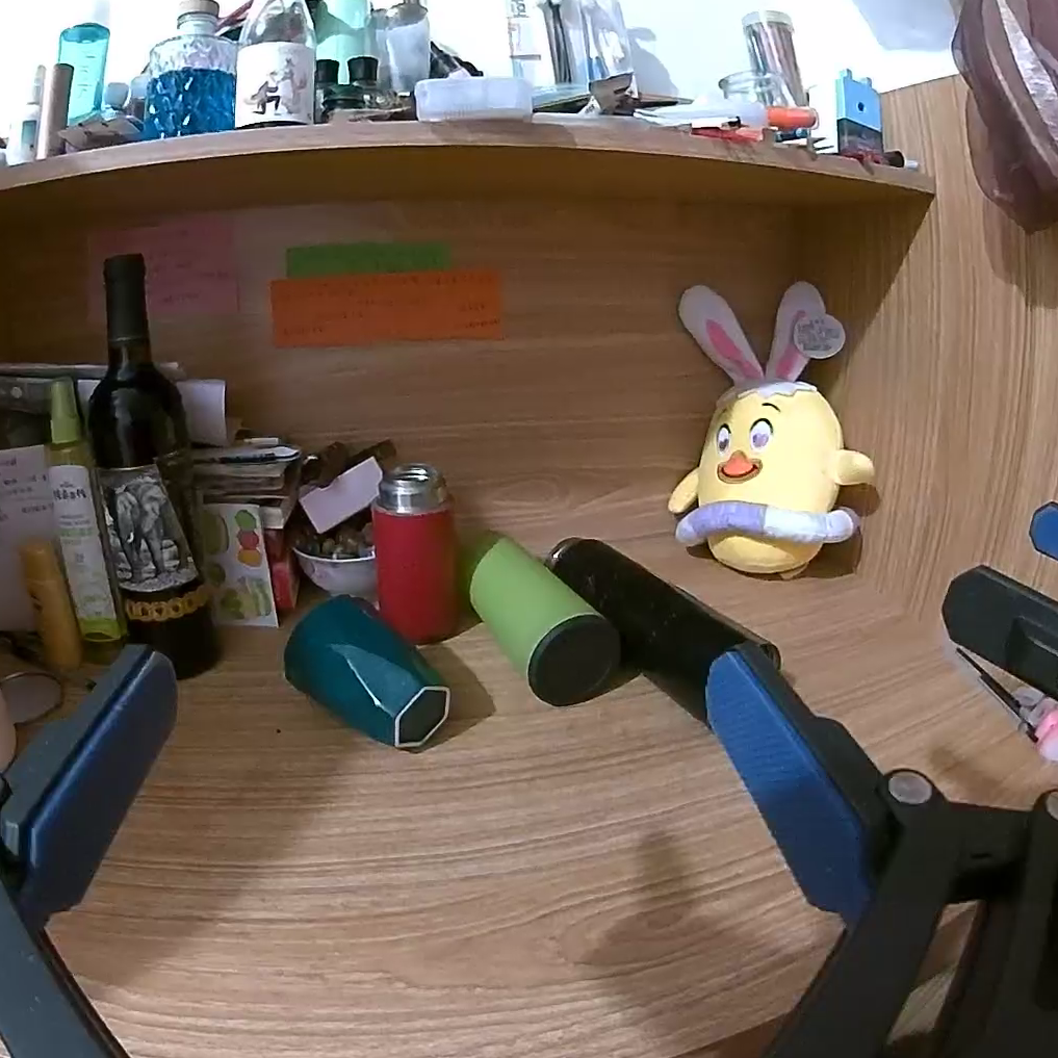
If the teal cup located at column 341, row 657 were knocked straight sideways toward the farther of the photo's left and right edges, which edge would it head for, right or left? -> right
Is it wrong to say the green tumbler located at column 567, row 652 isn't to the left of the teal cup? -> no
